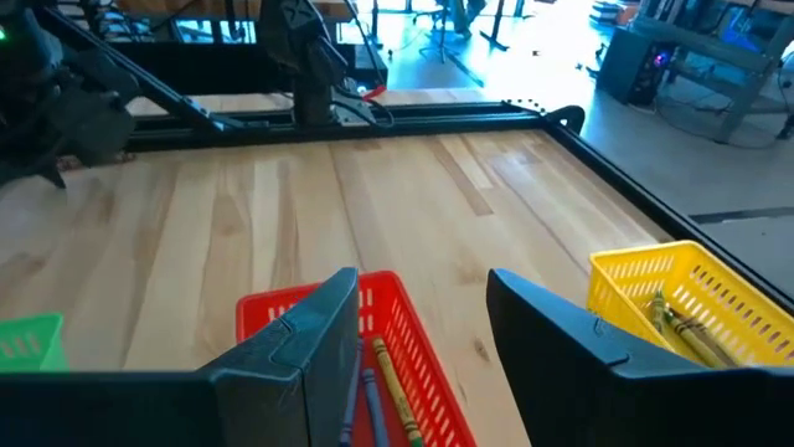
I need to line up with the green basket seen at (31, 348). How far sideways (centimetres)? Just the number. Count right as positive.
-23.8

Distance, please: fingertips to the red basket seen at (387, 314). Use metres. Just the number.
0.198

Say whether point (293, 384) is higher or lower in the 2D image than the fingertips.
lower

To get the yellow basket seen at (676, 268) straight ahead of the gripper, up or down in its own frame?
down

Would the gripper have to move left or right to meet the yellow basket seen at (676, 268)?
right

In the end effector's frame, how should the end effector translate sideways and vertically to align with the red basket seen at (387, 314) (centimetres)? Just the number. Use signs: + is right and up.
[-1.6, -11.3]

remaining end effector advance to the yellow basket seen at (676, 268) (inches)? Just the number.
8.7

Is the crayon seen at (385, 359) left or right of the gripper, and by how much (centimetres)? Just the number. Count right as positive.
-1.8

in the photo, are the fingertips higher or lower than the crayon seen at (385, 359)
higher

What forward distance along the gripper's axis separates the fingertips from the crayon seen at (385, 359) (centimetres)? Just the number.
14.3

